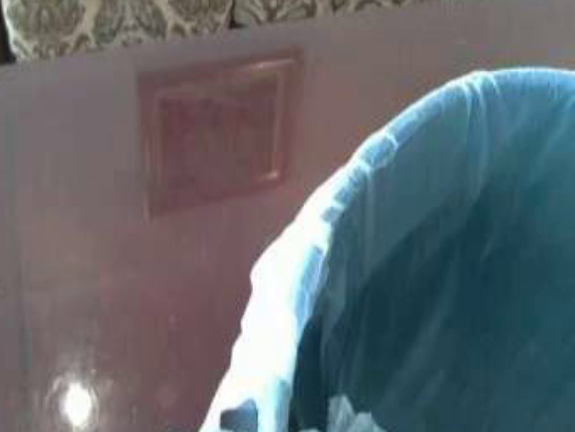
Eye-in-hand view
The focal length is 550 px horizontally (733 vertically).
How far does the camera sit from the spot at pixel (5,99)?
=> 77.7 centimetres
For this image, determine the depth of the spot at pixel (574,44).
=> 108.1 centimetres
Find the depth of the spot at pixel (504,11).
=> 112.3 centimetres
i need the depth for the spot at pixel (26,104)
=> 77.6 centimetres
